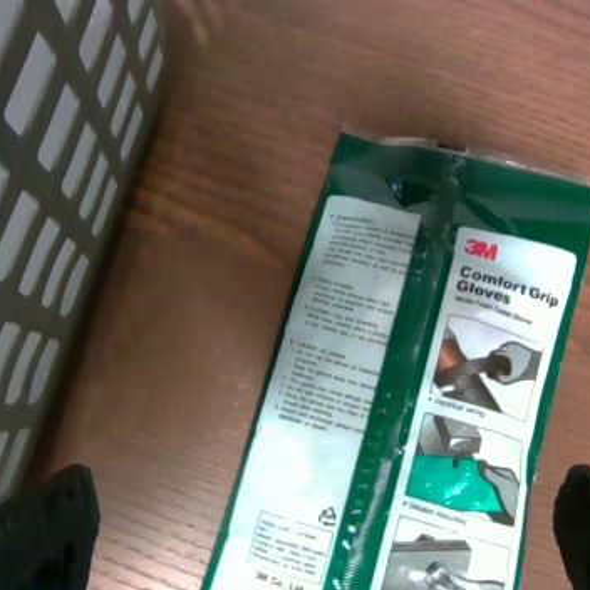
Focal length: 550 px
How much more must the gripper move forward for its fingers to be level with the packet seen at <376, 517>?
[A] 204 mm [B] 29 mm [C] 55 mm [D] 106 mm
D
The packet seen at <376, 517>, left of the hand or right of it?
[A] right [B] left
A
